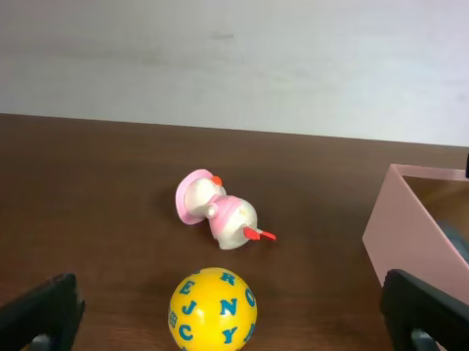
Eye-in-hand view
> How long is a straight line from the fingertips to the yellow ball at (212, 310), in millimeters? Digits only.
141
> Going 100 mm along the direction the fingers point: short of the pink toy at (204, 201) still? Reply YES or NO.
YES
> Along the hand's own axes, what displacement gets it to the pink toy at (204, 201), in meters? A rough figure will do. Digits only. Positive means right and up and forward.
[-0.03, -0.11, 0.23]
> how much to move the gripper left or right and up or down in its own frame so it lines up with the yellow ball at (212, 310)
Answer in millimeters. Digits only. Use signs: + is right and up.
[-15, -110]
